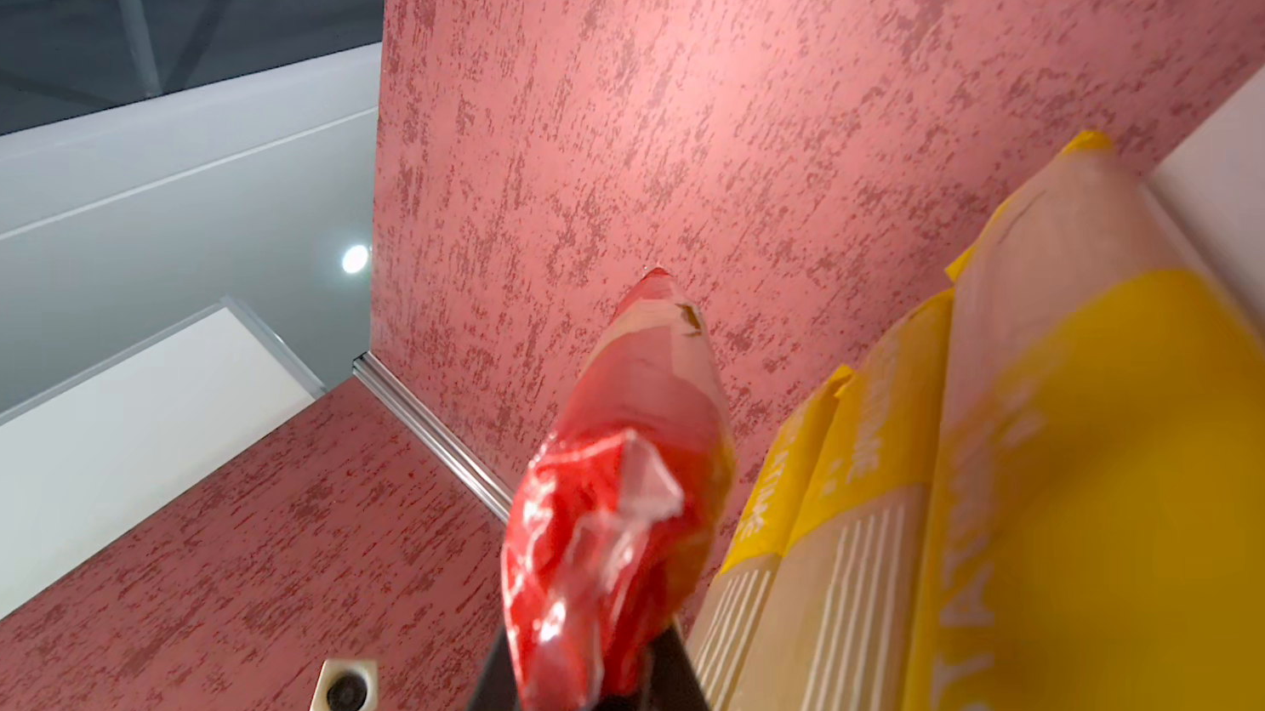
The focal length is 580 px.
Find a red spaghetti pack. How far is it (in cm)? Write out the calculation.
Pixel: (566, 554)
Endpoints: (528, 467), (708, 548)
Apparent size = sqrt((708 - 528)^2 + (548 - 467)^2) = 197 px
Physical size: about 2.3 cm
Depth = focal length * physical size / apparent size = 580 * 2.3 / 197 = 6.8 cm
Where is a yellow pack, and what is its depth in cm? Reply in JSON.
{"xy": [1156, 651], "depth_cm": 8.4}
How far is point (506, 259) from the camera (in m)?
0.689
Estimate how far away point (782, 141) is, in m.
0.443
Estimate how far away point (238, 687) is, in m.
0.723
